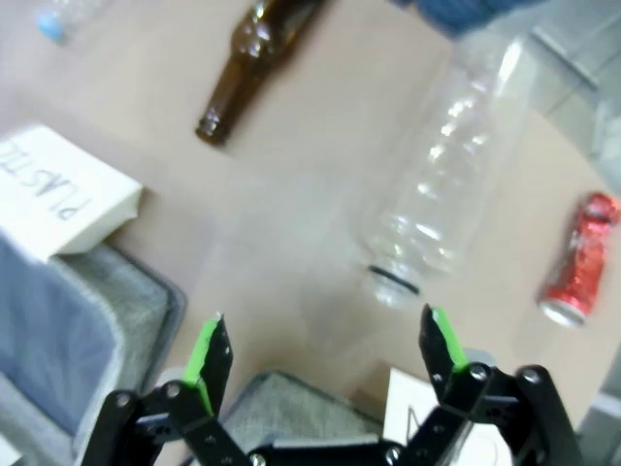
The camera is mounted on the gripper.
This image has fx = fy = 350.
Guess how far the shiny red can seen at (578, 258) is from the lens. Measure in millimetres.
254mm
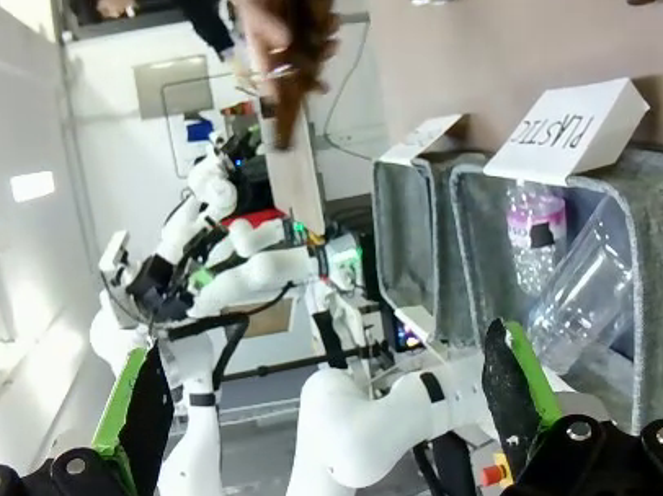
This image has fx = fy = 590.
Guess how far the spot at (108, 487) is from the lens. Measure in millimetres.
98mm
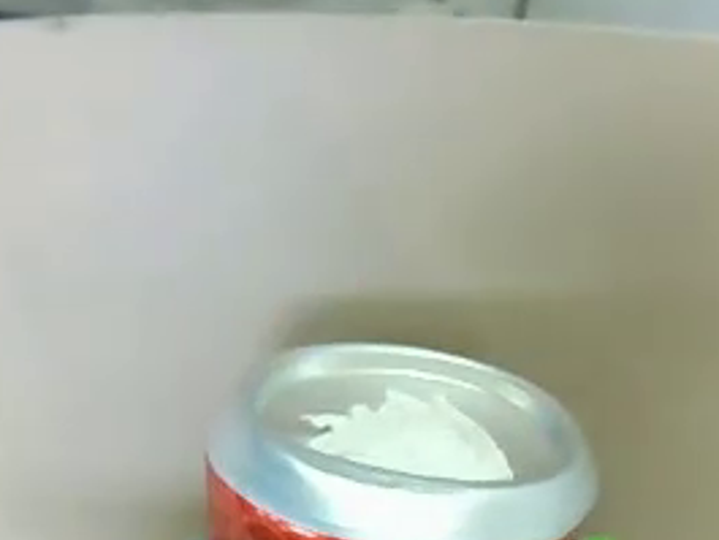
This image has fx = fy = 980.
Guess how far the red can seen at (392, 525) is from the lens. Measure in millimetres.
111mm
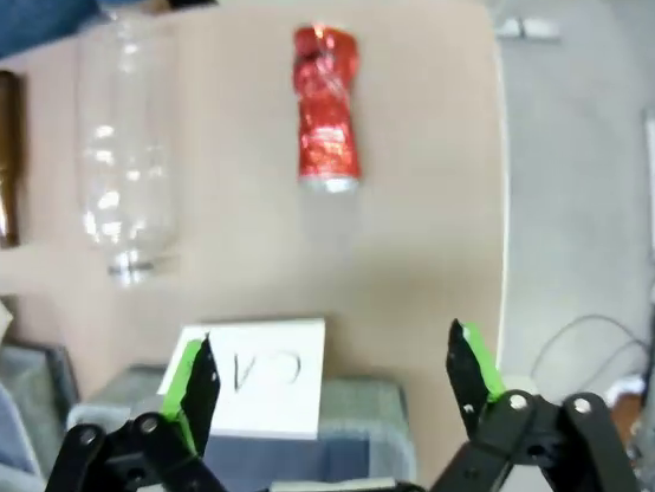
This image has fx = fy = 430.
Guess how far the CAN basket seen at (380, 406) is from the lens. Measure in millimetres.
308mm
